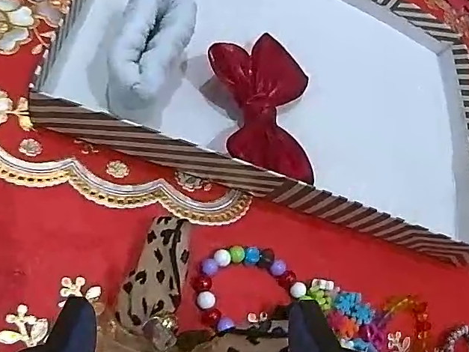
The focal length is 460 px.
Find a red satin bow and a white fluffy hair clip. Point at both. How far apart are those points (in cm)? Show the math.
Red satin bow: at (264, 78), depth ≈ 29.1 cm
White fluffy hair clip: at (152, 41), depth ≈ 24.9 cm
Gap across the image ≈ 7.0 cm
Depth gap = 29.1 − 24.9 = 4.2 cm
Straight-line distance = √(gap across the image² + depth gap²) = √(7.0² + 4.2²) = 8.2 cm
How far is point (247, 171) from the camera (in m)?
0.250
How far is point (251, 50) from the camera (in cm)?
32.3
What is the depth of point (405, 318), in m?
0.286
